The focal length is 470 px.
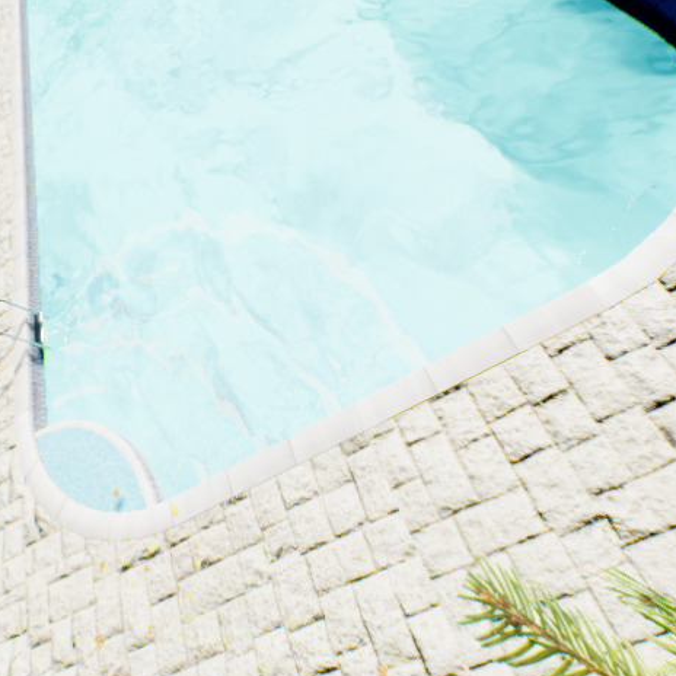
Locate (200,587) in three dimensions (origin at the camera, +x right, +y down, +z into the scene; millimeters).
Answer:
(-1502, 2654, 5111)

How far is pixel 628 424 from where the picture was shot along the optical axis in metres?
4.16

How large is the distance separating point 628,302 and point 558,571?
2358mm

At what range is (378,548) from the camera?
180 inches

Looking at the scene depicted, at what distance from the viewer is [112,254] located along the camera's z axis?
11.0 m

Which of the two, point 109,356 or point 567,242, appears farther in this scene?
point 109,356

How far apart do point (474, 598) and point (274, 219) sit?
8.82 meters

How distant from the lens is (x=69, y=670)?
5401 millimetres

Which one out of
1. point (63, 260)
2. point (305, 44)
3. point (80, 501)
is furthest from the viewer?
point (305, 44)

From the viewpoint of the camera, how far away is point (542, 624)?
40.3 inches

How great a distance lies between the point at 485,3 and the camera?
8.52 m

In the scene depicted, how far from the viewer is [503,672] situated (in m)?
4.00

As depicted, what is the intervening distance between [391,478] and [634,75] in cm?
599

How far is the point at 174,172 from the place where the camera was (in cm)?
1120

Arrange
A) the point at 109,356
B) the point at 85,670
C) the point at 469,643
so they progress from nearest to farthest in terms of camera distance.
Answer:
1. the point at 469,643
2. the point at 85,670
3. the point at 109,356

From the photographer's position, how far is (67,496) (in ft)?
20.2

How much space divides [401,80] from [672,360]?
24.4ft

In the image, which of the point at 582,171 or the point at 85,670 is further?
the point at 582,171

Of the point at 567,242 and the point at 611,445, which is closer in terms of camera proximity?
the point at 611,445

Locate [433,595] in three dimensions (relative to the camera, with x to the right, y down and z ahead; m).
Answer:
(0.79, 2.19, 4.32)

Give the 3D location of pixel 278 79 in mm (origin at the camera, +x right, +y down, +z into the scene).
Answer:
(-1462, -6326, 10798)

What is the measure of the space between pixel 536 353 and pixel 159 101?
13.0 m

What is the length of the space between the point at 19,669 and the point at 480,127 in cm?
1017
